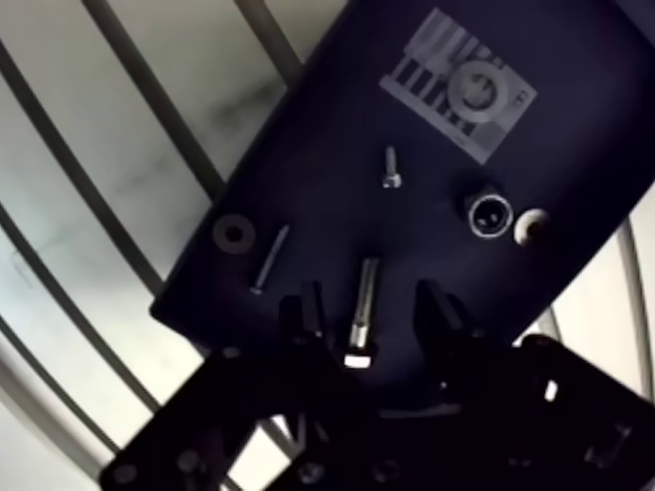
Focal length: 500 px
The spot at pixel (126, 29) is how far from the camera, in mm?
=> 167 millimeters
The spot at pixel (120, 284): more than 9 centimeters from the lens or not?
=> yes
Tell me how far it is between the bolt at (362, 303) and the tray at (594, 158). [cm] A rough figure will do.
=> 11 centimeters
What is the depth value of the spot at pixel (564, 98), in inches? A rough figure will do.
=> 7 inches
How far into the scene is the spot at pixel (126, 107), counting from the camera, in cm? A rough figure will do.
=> 18 centimeters
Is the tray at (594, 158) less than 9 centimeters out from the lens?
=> no
